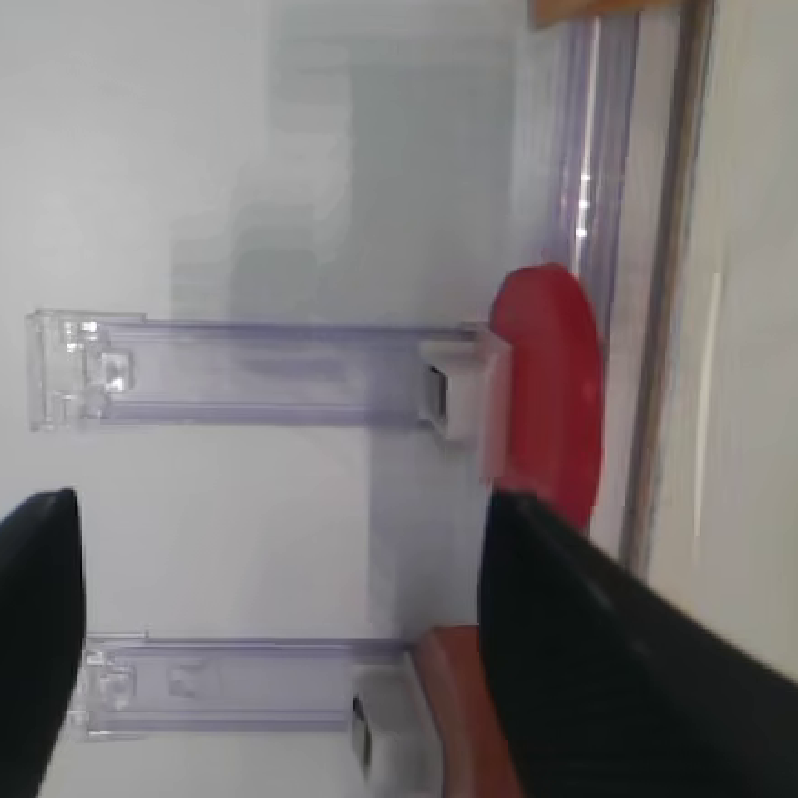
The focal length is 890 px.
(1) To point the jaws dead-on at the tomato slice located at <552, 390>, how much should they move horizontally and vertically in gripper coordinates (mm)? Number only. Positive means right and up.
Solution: [+71, -30]
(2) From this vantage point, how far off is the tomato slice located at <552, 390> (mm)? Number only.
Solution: 229
